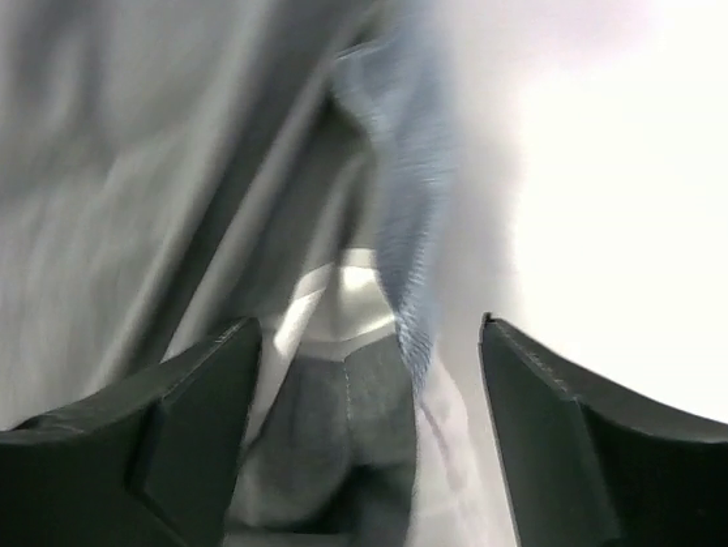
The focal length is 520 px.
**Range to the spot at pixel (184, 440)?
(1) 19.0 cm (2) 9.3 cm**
(2) 9.3 cm

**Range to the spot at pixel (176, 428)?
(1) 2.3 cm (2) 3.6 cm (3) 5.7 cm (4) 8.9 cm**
(4) 8.9 cm

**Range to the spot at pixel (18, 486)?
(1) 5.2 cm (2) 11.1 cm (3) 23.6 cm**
(1) 5.2 cm

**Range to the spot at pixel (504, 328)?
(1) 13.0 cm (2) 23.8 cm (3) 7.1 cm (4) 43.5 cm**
(1) 13.0 cm

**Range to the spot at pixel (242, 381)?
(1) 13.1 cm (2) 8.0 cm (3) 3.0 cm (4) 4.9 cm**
(1) 13.1 cm

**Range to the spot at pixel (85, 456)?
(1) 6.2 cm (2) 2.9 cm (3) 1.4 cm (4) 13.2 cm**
(1) 6.2 cm

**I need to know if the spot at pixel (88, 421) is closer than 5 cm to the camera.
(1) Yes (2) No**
(2) No

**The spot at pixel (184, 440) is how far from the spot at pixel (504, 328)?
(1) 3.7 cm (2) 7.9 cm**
(2) 7.9 cm

